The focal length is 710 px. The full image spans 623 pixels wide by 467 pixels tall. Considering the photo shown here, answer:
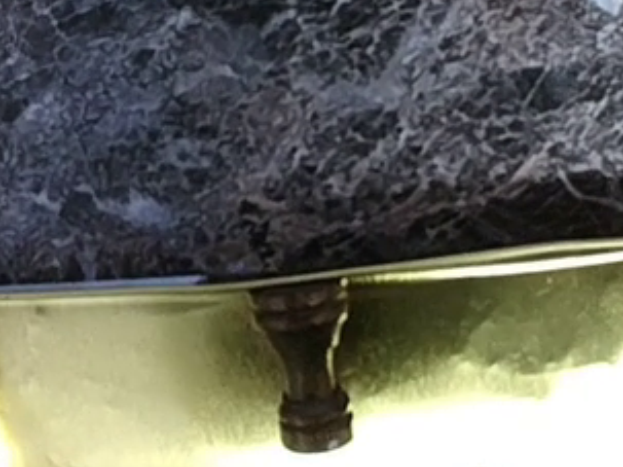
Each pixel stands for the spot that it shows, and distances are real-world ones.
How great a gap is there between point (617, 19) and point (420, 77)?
0.133ft

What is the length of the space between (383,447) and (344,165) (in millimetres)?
58

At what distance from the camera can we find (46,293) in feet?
0.404

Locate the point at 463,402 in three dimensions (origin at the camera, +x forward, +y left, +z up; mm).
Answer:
(137, -30, -34)

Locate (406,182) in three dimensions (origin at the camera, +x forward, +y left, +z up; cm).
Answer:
(13.0, -1.8, 0.9)

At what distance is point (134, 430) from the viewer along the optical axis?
0.143 meters

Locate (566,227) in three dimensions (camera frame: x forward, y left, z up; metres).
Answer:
(0.131, -0.049, 0.000)

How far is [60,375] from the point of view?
0.141 metres

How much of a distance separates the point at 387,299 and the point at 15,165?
78 mm

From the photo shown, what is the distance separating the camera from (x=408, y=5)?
0.404ft

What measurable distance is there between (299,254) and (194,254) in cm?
2.0

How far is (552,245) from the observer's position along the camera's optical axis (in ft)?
0.430

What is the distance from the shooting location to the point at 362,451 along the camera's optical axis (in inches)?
5.55

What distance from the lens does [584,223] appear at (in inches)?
5.13

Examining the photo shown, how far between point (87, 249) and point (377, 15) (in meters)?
0.073

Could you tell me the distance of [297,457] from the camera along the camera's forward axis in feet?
0.466

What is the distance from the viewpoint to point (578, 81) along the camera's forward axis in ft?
0.408
